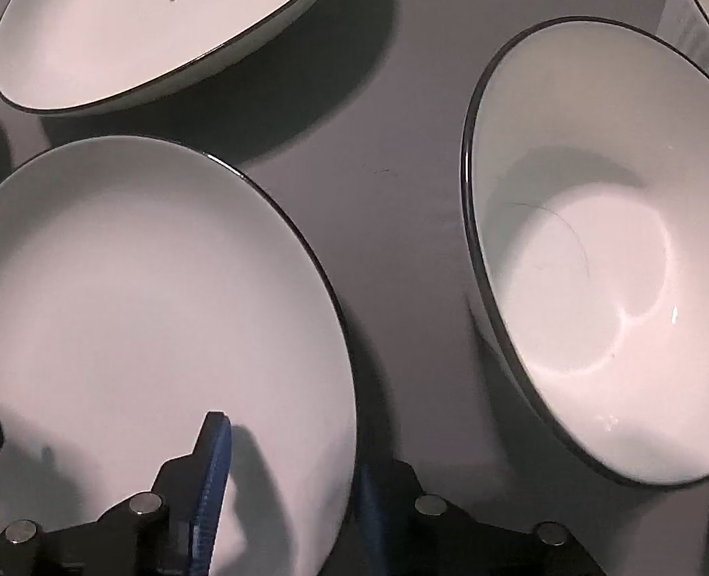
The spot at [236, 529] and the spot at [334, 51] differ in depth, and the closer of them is the spot at [236, 529].
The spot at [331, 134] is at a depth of 0.149 m.
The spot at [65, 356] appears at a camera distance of 0.130 m.
